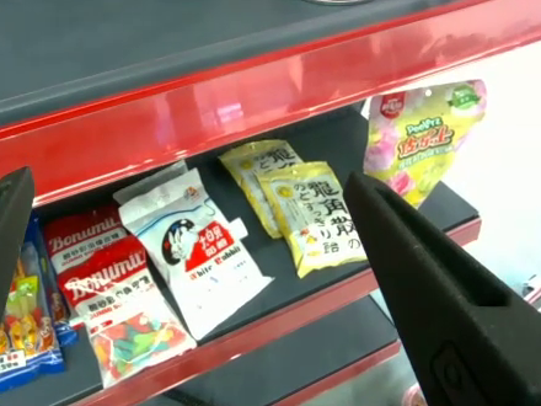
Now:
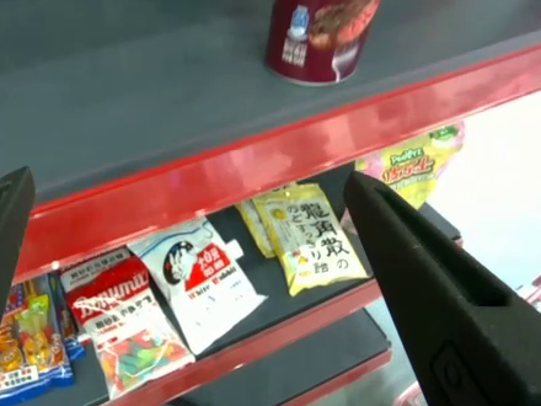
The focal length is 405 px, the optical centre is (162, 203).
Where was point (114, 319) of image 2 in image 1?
[109, 301]
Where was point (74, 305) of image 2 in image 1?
[65, 287]
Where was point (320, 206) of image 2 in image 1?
[329, 184]
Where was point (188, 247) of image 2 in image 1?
[189, 226]
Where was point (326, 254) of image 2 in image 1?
[336, 233]
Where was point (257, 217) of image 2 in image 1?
[262, 195]
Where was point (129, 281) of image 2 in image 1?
[125, 260]
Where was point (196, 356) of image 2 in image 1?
[197, 341]
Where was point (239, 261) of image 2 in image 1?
[243, 241]
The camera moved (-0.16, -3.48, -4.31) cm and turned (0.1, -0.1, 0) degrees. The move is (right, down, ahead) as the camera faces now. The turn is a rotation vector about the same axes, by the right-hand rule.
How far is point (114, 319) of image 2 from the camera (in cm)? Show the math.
Match in image 1: (109, 301)
Lens distortion: small
Corrected for the turn = (109, 301) rotated by (-0.1, 0.1, 0) degrees = (110, 302)
Disparity in y = 302 - 319 = -17 px
Pixels from centre = 302 - 203 = 99 px
Depth = (focal length · move down - pixels from centre · move ahead) / disparity = (405 · (-3.48) - 99 · (-4.31)) / (-17) = (-1409.4 - (-426.69)) / (-17) = -982.71 / (-17) = 57.8 cm
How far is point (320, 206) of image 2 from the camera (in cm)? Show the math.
Match in image 1: (329, 184)
Lens distortion: small
Corrected for the turn = (329, 184) rotated by (-0.1, 0.1, 0) degrees = (330, 185)
Disparity in y = 185 - 206 = -21 px
Pixels from centre = 185 - 203 = -18 px
Depth = (focal length · move down - pixels from centre · move ahead) / disparity = (405 · (-3.48) - (-18) · (-4.31)) / (-21) = (-1409.4 - 77.58) / (-21) = -1486.98 / (-21) = 70.8 cm
